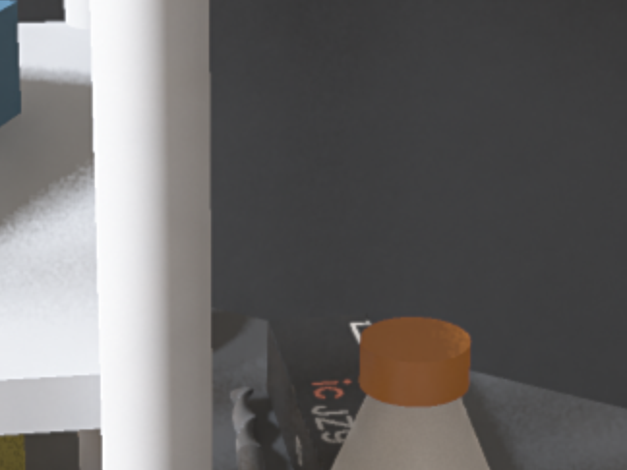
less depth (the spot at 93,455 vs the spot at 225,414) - the spot at 93,455
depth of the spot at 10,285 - 14.7 in
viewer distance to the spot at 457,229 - 44.9 in
